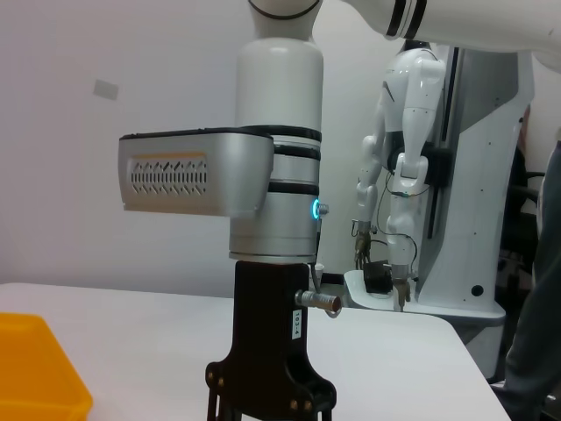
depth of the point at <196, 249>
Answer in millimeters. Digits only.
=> 749
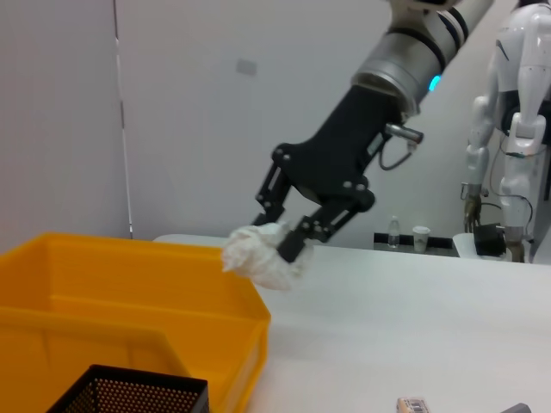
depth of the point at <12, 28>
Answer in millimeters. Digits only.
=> 531
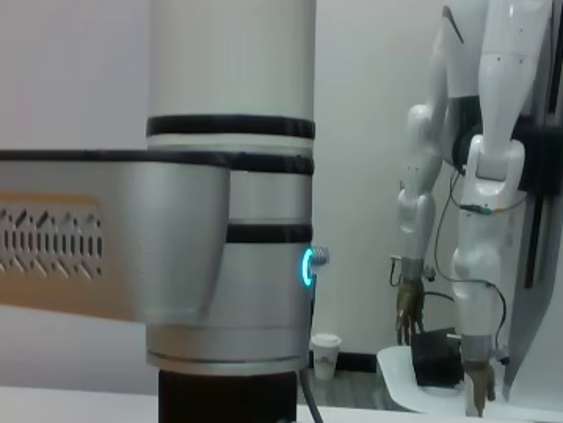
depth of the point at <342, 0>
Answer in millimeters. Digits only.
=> 2557
